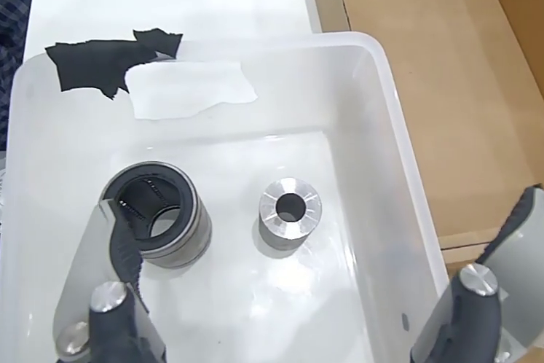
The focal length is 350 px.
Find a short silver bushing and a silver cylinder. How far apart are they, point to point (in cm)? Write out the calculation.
Short silver bushing: at (160, 203), depth ≈ 21.4 cm
Silver cylinder: at (289, 203), depth ≈ 21.9 cm
Gap in the image plane ≈ 7.9 cm
Depth gap = 21.9 − 21.4 = 0.5 cm
Distance = √(gap in the image plane² + depth gap²) = √(7.9² + 0.5²) = 7.9 cm
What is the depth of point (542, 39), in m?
0.321
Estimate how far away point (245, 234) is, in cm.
25.4
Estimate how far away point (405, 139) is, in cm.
18.3
